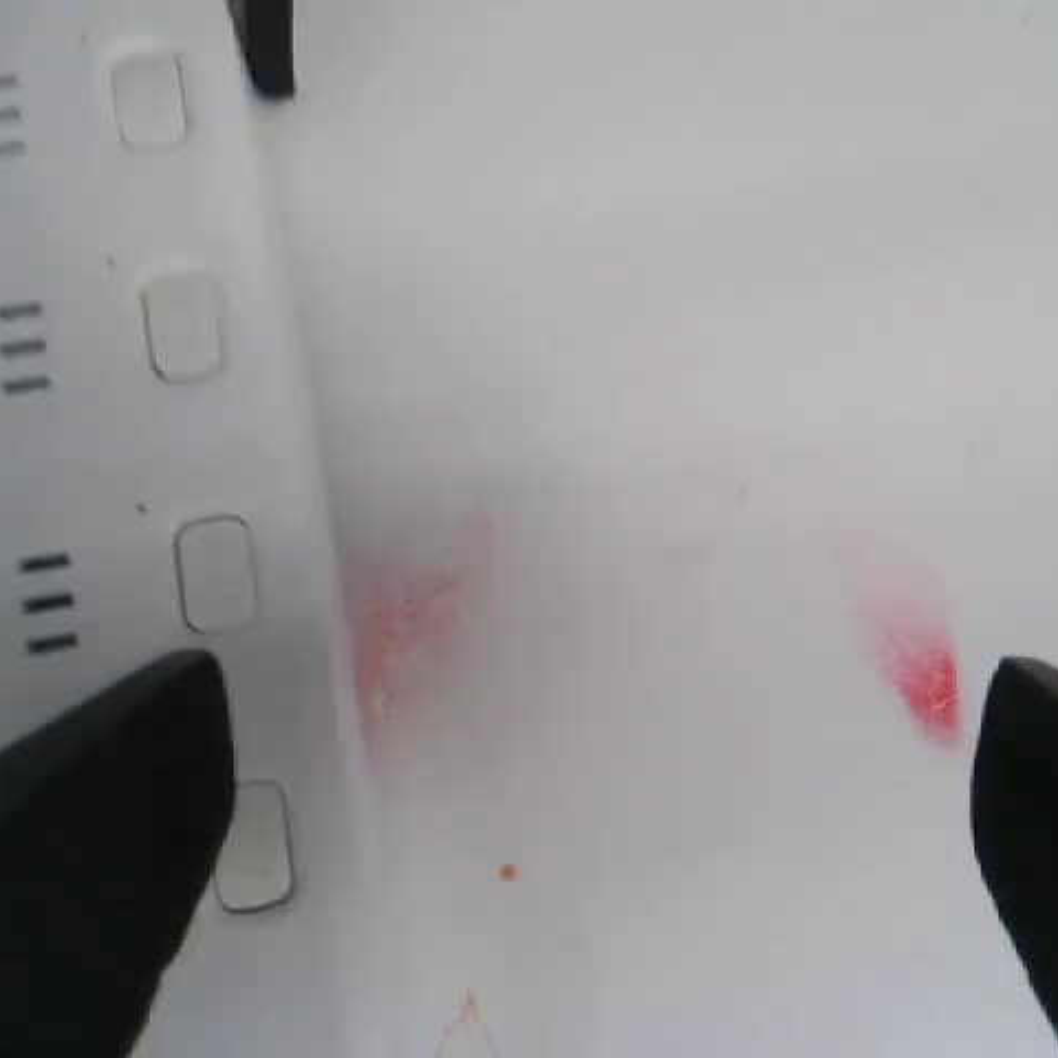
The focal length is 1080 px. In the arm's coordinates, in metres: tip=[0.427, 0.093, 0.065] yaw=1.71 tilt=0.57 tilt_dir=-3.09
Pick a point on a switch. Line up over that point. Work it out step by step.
Switch: at (212, 549)
Spot straight below the gripper: (563, 760)
Gap right in the image ≈ -0.059 m
Gap up in the image ≈ 0.033 m
Image right, in the arm's axes = (cos(yaw), sin(yaw)) = (cos(1.71), sin(1.71)) = (-0.139, 0.990)
Image up, in the arm's axes = (-sin(yaw), cos(yaw)) = (-0.990, -0.139)
Move = gap right × image right + gap up × image up = -0.059 × (-0.139, 0.990) + 0.033 × (-0.990, -0.139) = (-0.024, -0.063) m
Target = tip + move = (0.427, 0.093) + (-0.024, -0.063) = (0.403, 0.030) m
Distance to move = √((-0.024)² + (-0.063)²) = 0.067 m
Lined up to begin with (within 0.02 m)? 0.067 ≥ 0.02, so no
